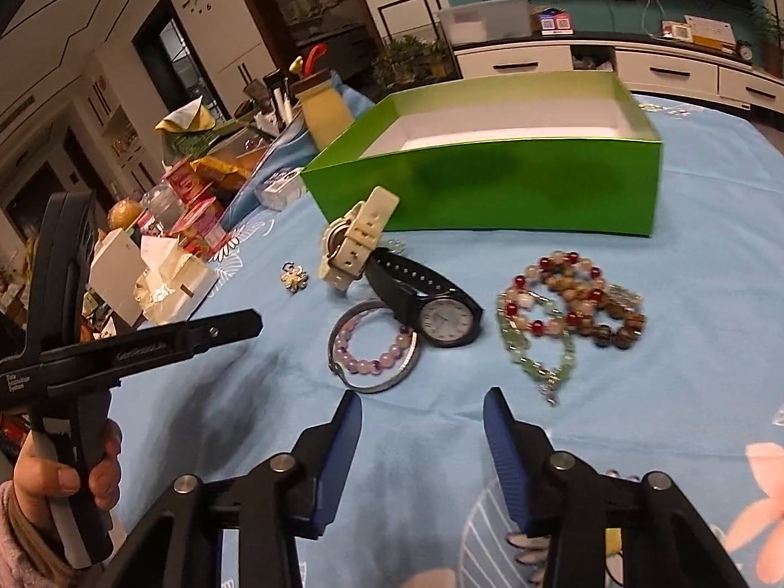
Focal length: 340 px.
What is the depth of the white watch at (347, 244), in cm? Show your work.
True size: about 7.3 cm
Edges: (327, 283), (379, 186)
Apparent size = sqrt((379 - 327)^2 + (283 - 186)^2) = 110 px
Depth = focal length * true size / apparent size = 340 * 7.3 / 110 = 22.6 cm
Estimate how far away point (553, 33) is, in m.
1.16
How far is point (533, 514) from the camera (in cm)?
6.1
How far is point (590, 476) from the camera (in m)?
0.07
